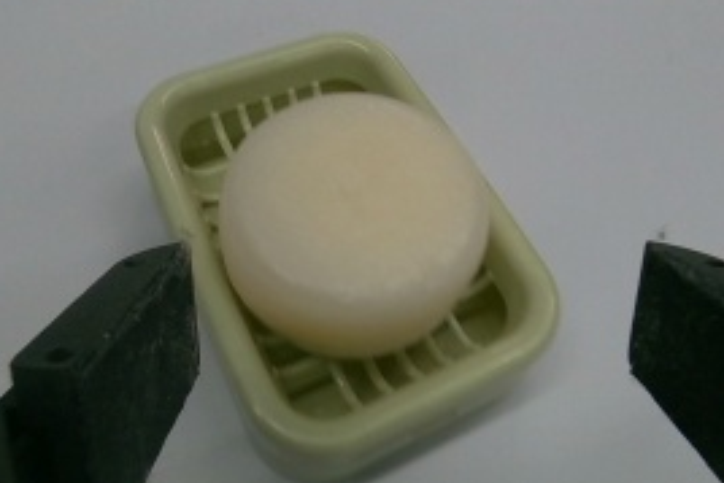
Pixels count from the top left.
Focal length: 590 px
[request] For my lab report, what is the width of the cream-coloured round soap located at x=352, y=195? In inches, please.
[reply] Looks like 2.7 inches.
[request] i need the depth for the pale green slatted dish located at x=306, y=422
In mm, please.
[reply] 131 millimetres, roughly.
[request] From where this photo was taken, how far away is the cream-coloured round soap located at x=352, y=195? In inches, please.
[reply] About 5.8 inches from the camera.
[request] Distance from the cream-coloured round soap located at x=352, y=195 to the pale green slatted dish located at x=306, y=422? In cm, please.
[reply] ~5.5 centimetres
